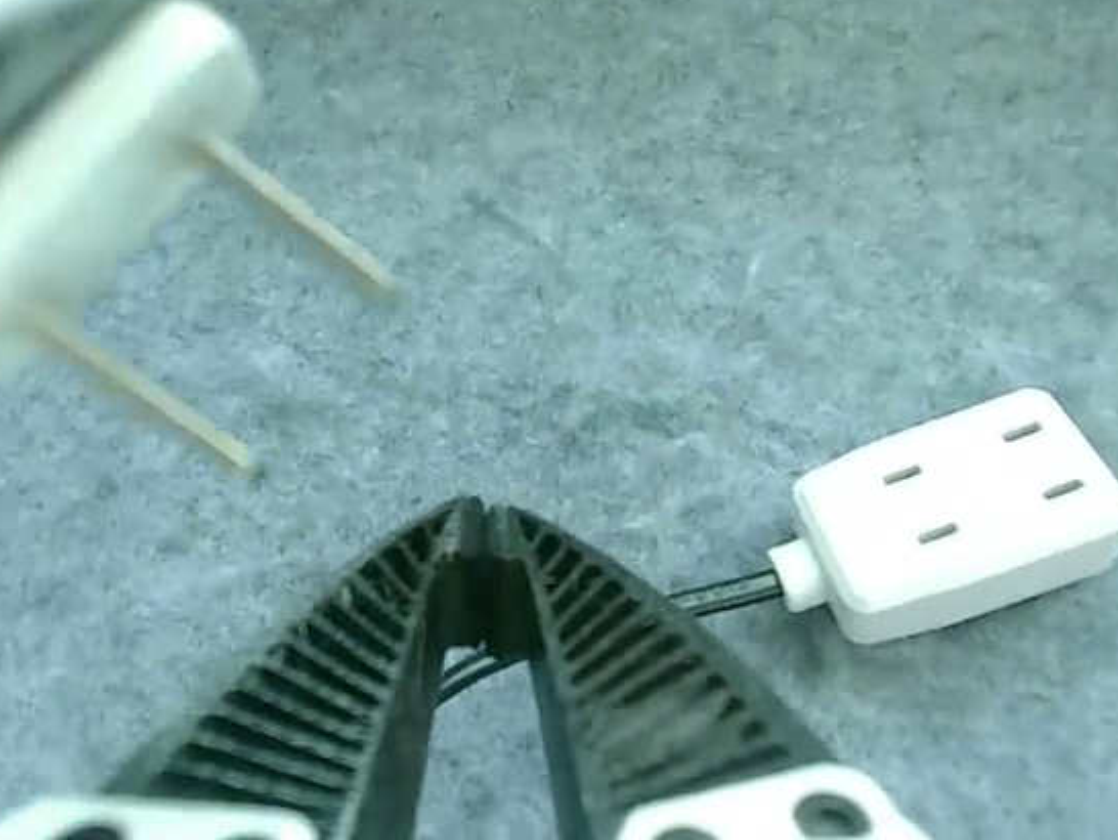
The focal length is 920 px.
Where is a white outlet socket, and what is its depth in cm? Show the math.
Position in the image: (963, 511)
Endpoints: (778, 579), (1107, 465)
Size in pixels = sqrt((1107 - 778)^2 + (579 - 465)^2) = 348 px
Real size ≈ 5.6 cm
Distance = focal length * real size / size in pixels = 920 * 5.6 / 348 = 14.8 cm
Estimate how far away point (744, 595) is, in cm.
16.7
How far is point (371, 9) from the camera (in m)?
0.285
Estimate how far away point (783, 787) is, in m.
0.076
